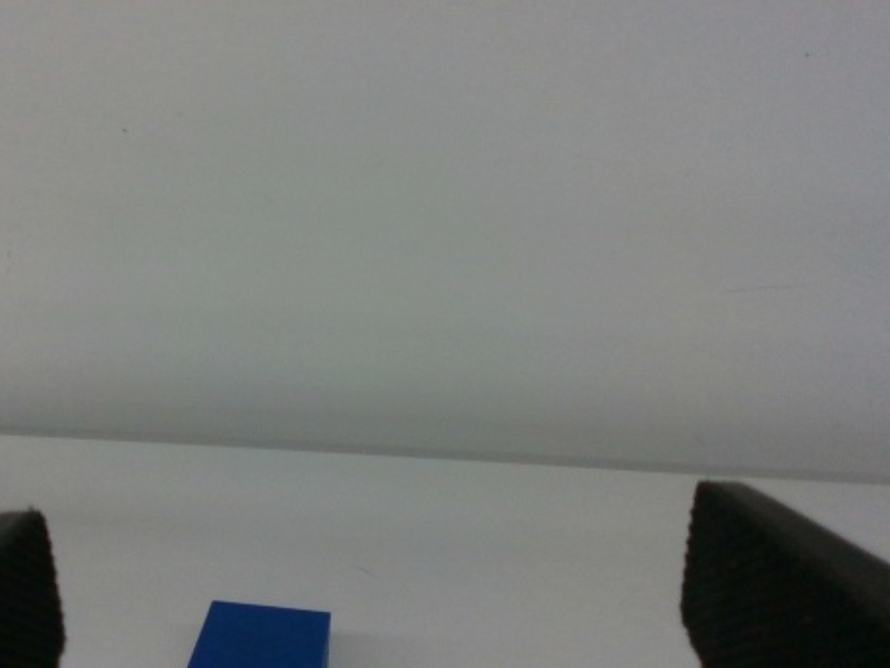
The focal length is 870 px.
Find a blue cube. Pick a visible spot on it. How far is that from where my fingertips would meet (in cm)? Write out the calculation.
Where the fingertips would meet: at (383, 589), depth ≈ 11.9 cm
Blue cube: at (262, 645), depth ≈ 37.4 cm
Ahead = object depth - fingertip depth = 37.4 - 11.9 = 25.5 cm
Right of the fingertips ≈ -3.6 cm
Down from the fingertips ≈ 9.3 cm
Distance = √(ahead² + right² + down²) = √(25.5² + (-3.6)² + 9.3²) = 27.4 cm
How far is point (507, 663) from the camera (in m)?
0.422
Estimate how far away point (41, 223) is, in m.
0.601
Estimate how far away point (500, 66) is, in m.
0.559
